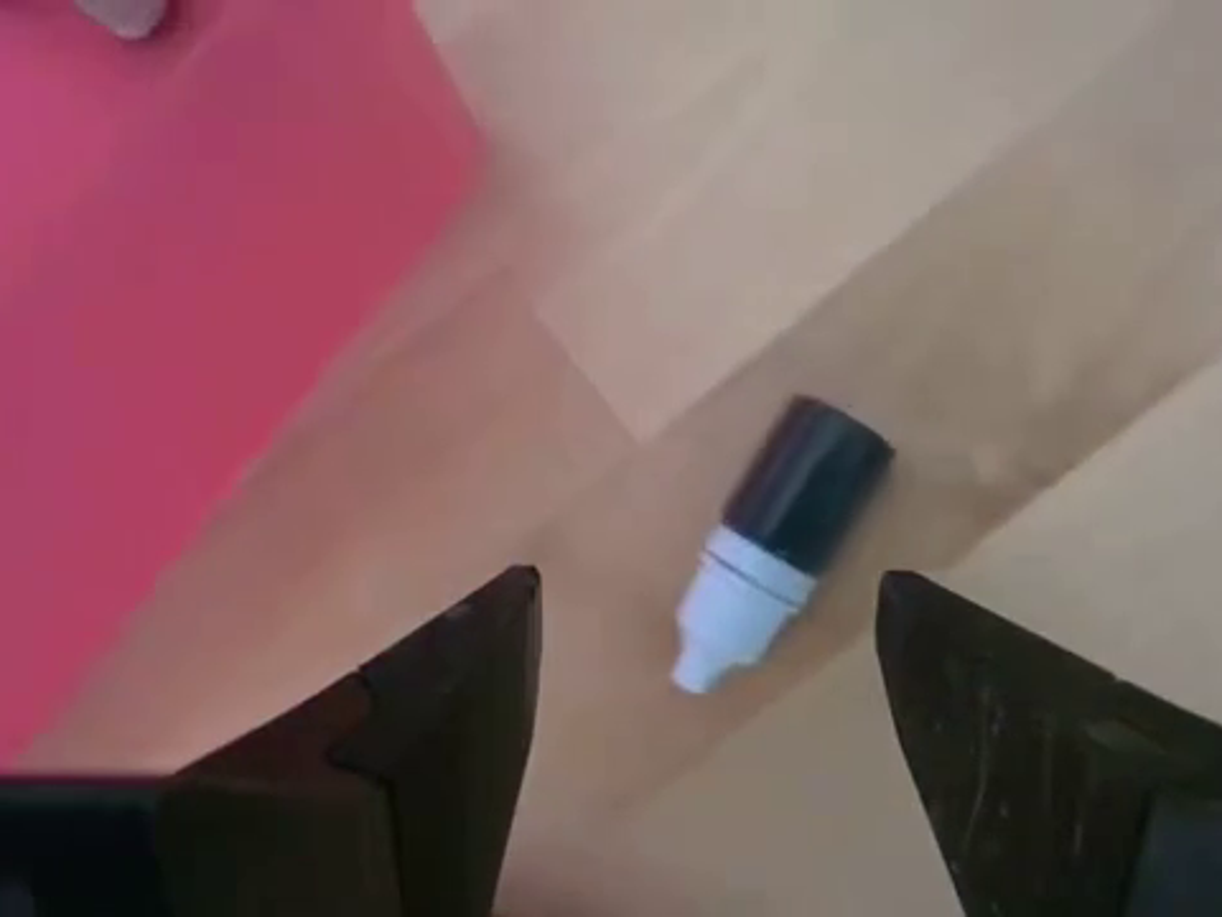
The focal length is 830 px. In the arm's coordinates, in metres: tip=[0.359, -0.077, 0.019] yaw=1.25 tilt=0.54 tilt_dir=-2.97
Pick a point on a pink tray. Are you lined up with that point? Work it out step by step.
Pink tray: at (113, 334)
Where the gripper would land: (743, 593)
Gap right in the picture ≈ -0.149 m
Gap up in the picture ≈ 0.057 m
Picture right, in the arm's axes = (cos(yaw), sin(yaw)) = (cos(1.25), sin(1.25)) = (0.315, 0.949)
Picture up, in the arm's axes = (-sin(yaw), cos(yaw)) = (-0.949, 0.315)
Move = gap right × picture right + gap up × picture up = -0.149 × (0.315, 0.949) + 0.057 × (-0.949, 0.315) = (-0.101, -0.123) m
Goal = tip + move = (0.359, -0.077) + (-0.101, -0.123) = (0.258, -0.200) m
Distance to move = √((-0.101)² + (-0.123)²) = 0.159 m
Lined up (within 0.02 m)? 0.159 ≥ 0.02, so no
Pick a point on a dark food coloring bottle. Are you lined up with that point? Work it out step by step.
Dark food coloring bottle: at (793, 526)
Where the gripper would land: (743, 593)
Gap right in the picture ≈ 0.008 m
Gap up in the picture ≈ 0.011 m
Picture right, in the arm's axes = (cos(yaw), sin(yaw)) = (cos(1.25), sin(1.25)) = (0.315, 0.949)
Picture up, in the arm's axes = (-sin(yaw), cos(yaw)) = (-0.949, 0.315)
Move = gap right × picture right + gap up × picture up = 0.008 × (0.315, 0.949) + 0.011 × (-0.949, 0.315) = (-0.008, 0.011) m
Goal = tip + move = (0.359, -0.077) + (-0.008, 0.011) = (0.351, -0.066) m
Distance to move = √((-0.008)² + 0.011²) = 0.014 m
Lined up (within 0.02 m)? 0.014 < 0.02, so yes
